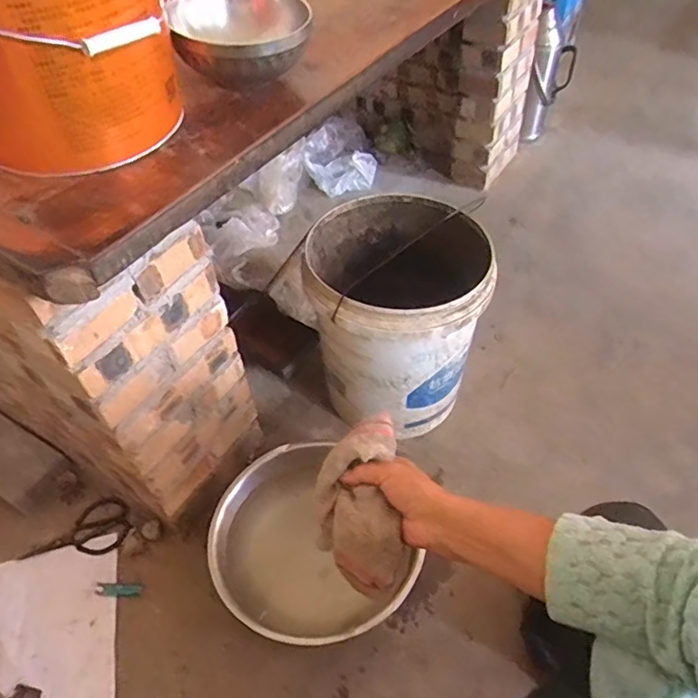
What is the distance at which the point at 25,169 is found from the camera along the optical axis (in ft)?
1.910

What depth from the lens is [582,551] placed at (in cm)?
44.7

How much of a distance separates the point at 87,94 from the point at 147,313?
260 millimetres

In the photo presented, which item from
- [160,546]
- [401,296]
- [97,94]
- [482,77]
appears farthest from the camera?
[482,77]

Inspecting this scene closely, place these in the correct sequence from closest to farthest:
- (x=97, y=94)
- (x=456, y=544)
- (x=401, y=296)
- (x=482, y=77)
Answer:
(x=456, y=544), (x=97, y=94), (x=401, y=296), (x=482, y=77)

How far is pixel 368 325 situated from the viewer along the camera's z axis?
0.818m

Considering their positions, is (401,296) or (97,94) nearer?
(97,94)

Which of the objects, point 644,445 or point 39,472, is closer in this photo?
point 39,472

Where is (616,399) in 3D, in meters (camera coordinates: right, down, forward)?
(0.576, 0.108, 1.220)

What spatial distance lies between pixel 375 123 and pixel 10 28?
1453 millimetres

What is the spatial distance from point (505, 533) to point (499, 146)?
4.357ft

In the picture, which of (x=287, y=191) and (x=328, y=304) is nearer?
(x=328, y=304)

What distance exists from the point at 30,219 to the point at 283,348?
61.9cm

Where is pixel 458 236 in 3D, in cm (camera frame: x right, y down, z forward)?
(18.3, -18.8, 94.6)

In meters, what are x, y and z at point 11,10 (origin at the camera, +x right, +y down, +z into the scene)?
(-0.273, -0.273, 0.457)

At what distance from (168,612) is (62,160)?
65.8 cm

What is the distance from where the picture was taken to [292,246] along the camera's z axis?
62.06 inches

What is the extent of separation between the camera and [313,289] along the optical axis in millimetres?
865

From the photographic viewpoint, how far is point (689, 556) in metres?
0.413

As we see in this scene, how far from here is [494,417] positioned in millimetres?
1105

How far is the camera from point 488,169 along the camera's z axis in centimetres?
160.1

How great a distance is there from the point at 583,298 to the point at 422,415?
0.543m

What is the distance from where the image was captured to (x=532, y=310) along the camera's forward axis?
1.284 metres
